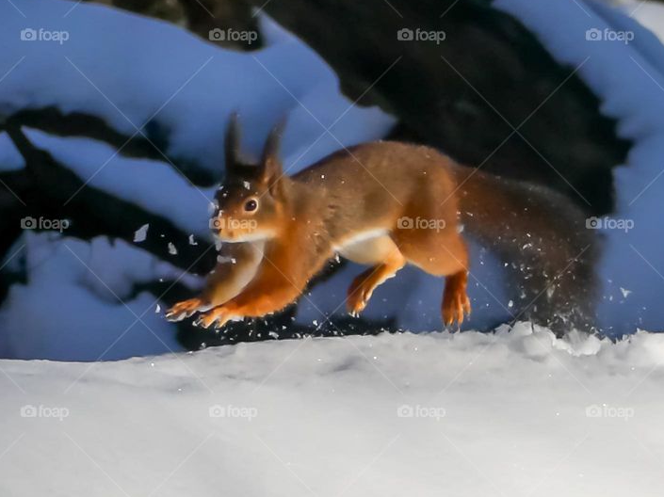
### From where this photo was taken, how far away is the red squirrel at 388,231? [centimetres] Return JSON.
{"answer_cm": 112.7}

